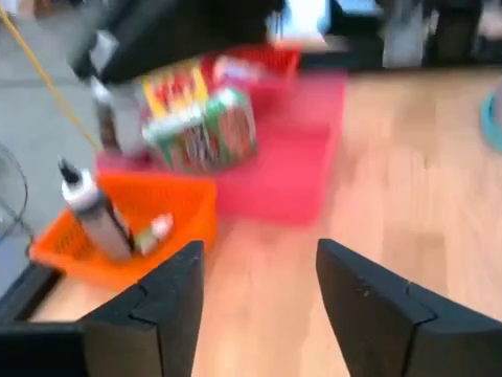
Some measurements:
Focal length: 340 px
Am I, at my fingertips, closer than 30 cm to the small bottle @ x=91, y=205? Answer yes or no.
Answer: yes
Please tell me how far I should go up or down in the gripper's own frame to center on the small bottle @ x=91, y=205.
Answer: 5.8 cm down
